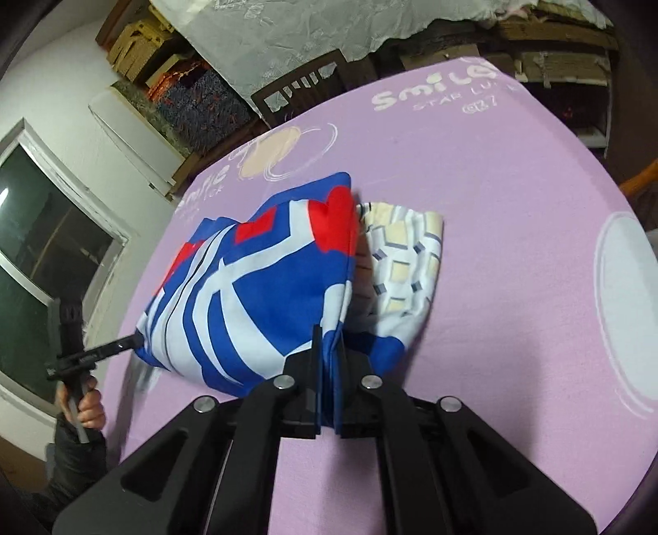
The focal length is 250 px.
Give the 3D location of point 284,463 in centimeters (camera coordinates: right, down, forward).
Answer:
(-2.8, 13.4, 14.0)

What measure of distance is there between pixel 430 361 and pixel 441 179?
0.166 metres

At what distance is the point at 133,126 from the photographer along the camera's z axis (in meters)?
1.058

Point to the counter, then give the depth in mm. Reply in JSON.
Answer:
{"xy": [513, 214], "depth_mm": 154}

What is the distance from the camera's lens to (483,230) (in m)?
0.164

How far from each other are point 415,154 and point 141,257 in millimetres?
1493

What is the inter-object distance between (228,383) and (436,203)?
0.226m

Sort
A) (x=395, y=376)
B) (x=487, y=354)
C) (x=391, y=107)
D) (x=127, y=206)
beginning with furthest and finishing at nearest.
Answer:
(x=127, y=206) > (x=391, y=107) > (x=395, y=376) > (x=487, y=354)

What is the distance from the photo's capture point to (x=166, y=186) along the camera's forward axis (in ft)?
4.348

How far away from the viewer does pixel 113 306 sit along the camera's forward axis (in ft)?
3.346

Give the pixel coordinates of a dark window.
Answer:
(37, 246)

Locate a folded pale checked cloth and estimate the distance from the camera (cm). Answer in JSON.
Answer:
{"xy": [406, 263], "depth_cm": 17.1}

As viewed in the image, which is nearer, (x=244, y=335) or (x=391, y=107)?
(x=244, y=335)

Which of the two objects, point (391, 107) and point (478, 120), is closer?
point (478, 120)

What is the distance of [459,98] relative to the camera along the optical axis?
0.852 feet

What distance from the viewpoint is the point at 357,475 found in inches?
4.56

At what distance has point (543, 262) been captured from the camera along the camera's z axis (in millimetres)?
125

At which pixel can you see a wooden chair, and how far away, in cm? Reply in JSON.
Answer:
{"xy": [300, 86], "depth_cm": 74.4}

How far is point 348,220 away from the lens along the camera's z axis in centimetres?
16.9

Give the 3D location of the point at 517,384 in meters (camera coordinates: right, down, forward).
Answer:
(0.110, 0.064, 0.104)

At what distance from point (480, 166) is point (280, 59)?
1009 millimetres
